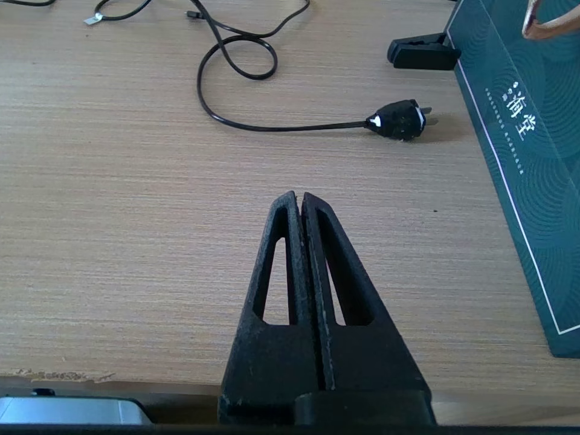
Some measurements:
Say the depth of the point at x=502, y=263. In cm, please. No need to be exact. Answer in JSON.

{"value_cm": 27}

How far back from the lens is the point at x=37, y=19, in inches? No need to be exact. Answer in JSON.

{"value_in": 14}

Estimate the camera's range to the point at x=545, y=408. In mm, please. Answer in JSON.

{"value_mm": 231}

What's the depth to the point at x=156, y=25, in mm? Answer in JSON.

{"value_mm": 370}

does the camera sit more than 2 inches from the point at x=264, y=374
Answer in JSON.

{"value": true}

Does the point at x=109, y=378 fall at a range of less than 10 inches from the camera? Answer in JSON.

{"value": true}

